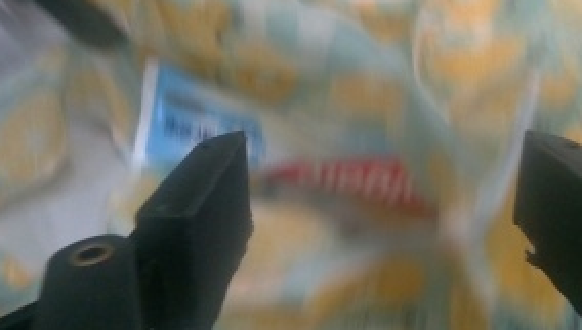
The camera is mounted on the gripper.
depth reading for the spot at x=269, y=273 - 21.8 centimetres
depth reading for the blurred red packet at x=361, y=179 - 22.6 centimetres
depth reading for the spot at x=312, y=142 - 24.2 centimetres
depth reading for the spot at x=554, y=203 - 8.4 centimetres
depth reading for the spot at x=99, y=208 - 26.0 centimetres
